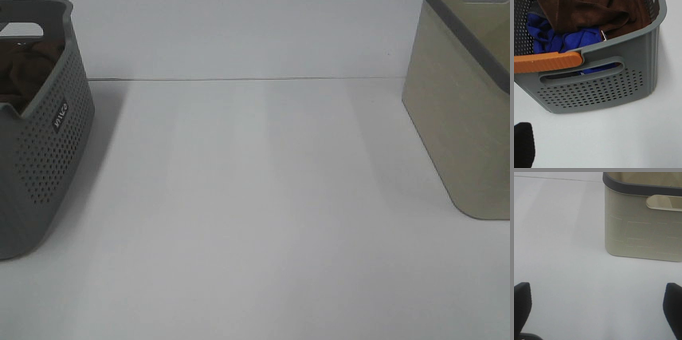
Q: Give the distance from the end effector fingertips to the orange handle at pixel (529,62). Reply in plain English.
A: The orange handle at pixel (529,62) sits 8.1 inches from the gripper's fingertips.
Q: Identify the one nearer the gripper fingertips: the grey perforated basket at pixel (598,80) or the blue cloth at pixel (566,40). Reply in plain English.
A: If you compare the grey perforated basket at pixel (598,80) and the blue cloth at pixel (566,40), the one nearest the gripper jaws is the grey perforated basket.
